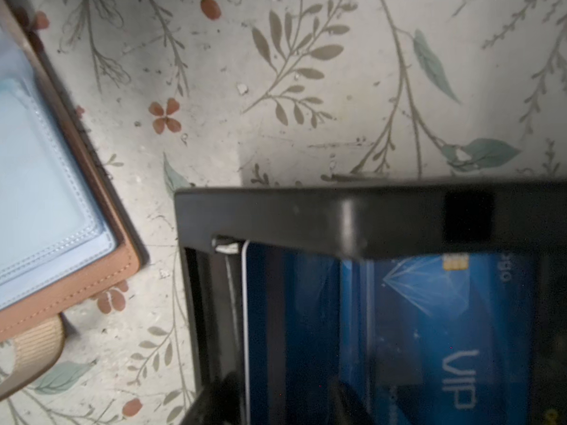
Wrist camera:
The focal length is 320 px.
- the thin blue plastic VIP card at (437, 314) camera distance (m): 0.108
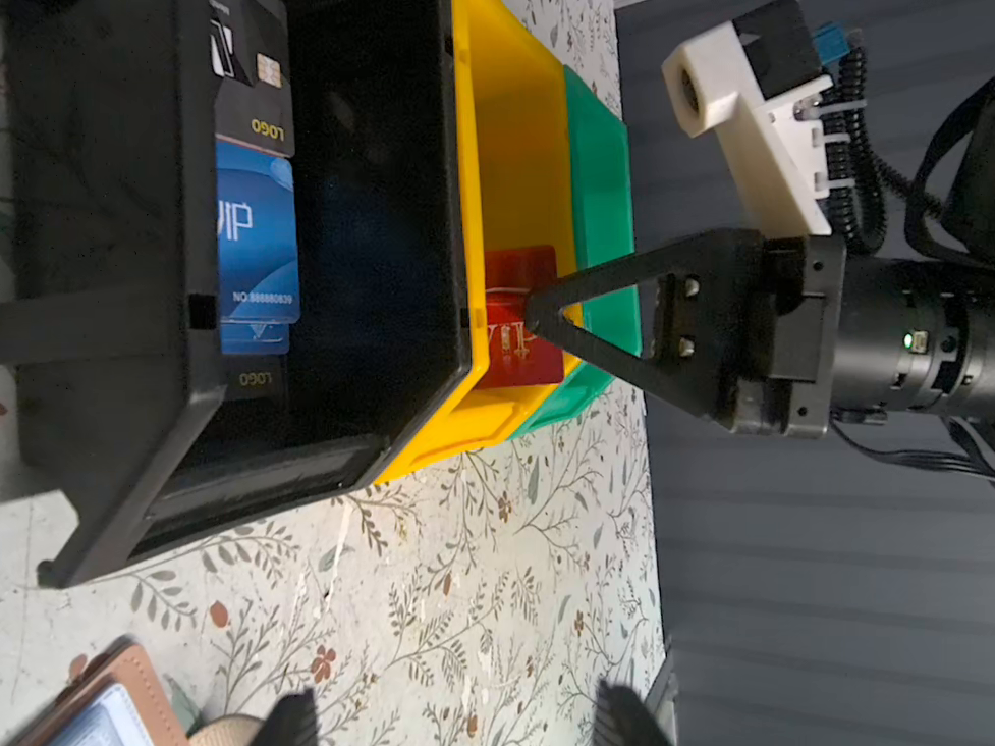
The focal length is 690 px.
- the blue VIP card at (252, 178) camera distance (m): 0.228
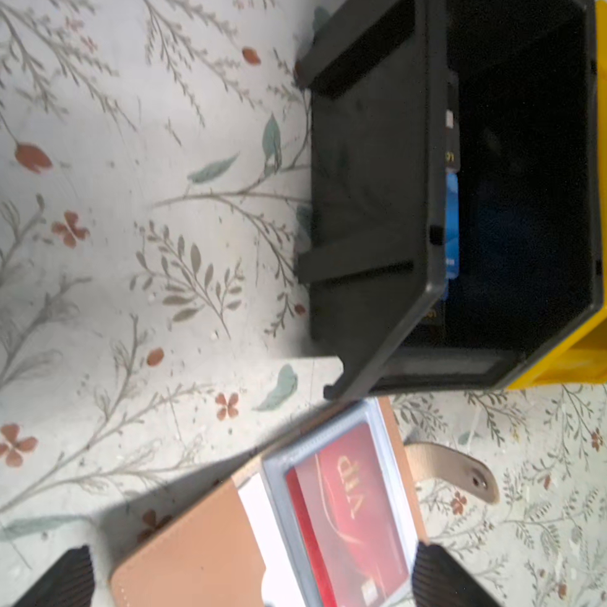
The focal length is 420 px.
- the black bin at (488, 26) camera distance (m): 0.204
